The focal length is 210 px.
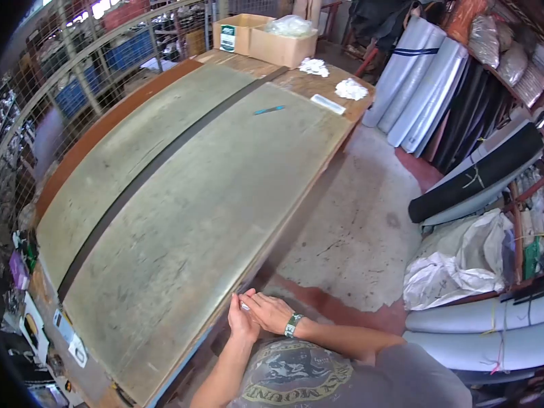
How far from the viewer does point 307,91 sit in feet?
3.307

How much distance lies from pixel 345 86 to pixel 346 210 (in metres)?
0.954

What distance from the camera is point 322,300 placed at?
1306 millimetres

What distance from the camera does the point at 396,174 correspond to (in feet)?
6.002

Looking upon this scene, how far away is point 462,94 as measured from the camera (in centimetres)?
127.9

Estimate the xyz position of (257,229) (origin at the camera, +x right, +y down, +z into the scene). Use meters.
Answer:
(-0.045, 0.080, 0.651)

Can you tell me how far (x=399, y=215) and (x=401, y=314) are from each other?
2.853 feet

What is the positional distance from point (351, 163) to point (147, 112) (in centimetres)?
167.8

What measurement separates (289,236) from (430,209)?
1253 millimetres

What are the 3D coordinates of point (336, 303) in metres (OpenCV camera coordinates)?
(0.442, 0.707, 1.312)

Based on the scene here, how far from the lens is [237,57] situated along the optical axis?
116.4 cm

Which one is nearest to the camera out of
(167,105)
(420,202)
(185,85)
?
(167,105)

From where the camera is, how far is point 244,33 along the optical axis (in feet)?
3.416

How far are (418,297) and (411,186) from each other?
1.113 metres

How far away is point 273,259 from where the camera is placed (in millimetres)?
1365

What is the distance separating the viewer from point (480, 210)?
43.30 inches

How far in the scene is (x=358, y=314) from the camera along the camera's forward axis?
1.266 meters

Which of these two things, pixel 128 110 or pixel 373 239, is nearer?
pixel 128 110

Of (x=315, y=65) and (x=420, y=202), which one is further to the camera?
(x=420, y=202)

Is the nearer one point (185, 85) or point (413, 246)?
point (185, 85)

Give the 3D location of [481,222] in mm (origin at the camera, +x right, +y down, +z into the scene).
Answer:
(1327, 128, 819)

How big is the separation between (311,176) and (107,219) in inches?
31.95

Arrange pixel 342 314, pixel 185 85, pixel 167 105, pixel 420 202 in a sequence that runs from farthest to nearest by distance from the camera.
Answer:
pixel 420 202
pixel 342 314
pixel 185 85
pixel 167 105
